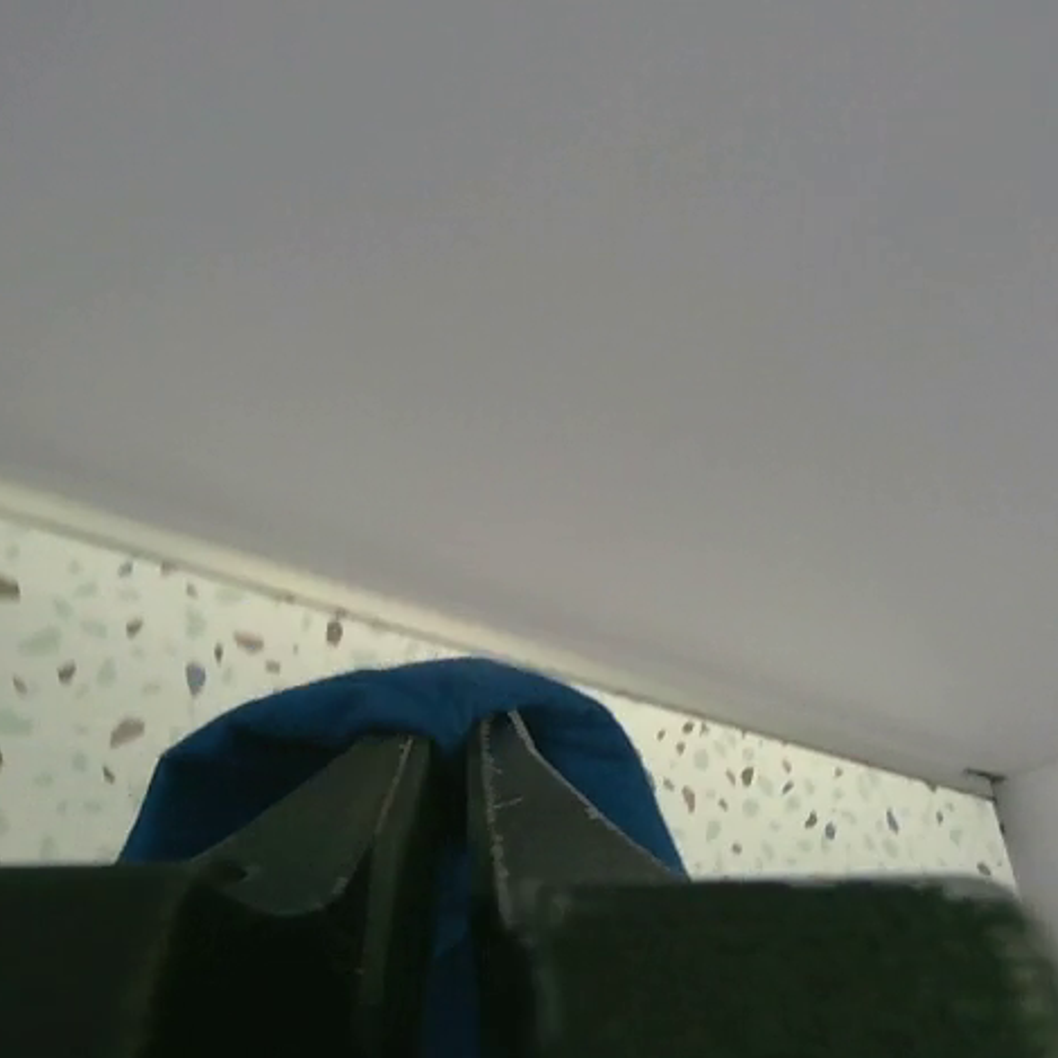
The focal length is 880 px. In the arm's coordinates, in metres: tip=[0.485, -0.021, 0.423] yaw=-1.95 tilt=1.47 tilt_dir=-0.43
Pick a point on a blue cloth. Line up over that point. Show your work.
Blue cloth: pixel (411, 718)
Spot straight below the gripper: (93, 1011)
Offset right in the picture ≈ -0.016 m (measured parallel to the ground, though from here the point appears right of the landing spot)
Offset up in the picture ≈ -0.016 m (measured parallel to the ground, though from here the point appears above the landing spot)
Picture right, in the arm's axes = (cos(yaw), sin(yaw)) = (cos(-1.95), sin(-1.95)) = (-0.370, -0.929)
Picture up, in the arm's axes = (-sin(yaw), cos(yaw)) = (0.929, -0.370)
Move = offset right × picture right + offset up × picture up = -0.016 × (-0.370, -0.929) + (-0.016) × (0.929, -0.370) = (-0.009, 0.021) m
Goal = tip + move = (0.485, -0.021) + (-0.009, 0.021) = (0.476, 0.000) m
Length of the move = √((-0.009)² + 0.021²) = 0.023 m
Lined up before the move (within 0.02 m)? 0.023 ≥ 0.02, so no
